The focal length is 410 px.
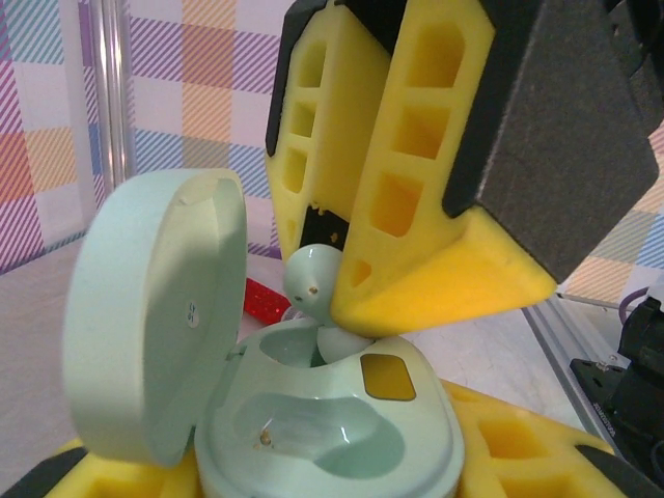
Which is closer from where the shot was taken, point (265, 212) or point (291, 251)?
point (291, 251)

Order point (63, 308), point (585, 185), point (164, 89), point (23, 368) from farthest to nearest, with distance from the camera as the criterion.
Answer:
point (164, 89) → point (63, 308) → point (23, 368) → point (585, 185)

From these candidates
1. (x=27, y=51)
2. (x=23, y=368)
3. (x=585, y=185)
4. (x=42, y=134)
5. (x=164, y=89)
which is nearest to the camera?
(x=585, y=185)

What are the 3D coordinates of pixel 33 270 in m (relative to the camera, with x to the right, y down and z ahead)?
(-0.394, 0.027, 0.544)

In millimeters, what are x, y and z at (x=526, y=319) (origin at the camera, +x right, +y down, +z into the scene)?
(300, 103, 607)

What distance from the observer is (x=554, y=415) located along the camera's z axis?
1.373 ft

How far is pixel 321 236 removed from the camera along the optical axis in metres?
0.092

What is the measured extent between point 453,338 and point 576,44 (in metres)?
0.515

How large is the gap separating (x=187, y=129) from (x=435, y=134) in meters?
0.719

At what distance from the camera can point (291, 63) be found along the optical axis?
0.324ft

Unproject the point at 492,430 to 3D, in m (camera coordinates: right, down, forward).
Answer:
(0.027, 0.029, 0.065)

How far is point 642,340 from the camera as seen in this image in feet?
1.207

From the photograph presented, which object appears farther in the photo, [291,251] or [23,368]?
[23,368]

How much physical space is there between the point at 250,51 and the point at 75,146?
1.057 ft

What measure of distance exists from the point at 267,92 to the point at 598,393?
61.6 centimetres

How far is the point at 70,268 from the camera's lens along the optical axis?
1.846ft

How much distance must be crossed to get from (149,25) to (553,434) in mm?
779

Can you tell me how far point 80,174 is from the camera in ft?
2.209

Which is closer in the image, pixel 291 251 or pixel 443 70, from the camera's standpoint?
pixel 443 70

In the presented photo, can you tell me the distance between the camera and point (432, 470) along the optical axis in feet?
0.161

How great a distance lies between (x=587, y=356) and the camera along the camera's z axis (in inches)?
20.86

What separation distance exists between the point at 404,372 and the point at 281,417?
0.080 ft

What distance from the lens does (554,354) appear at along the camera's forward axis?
20.69 inches
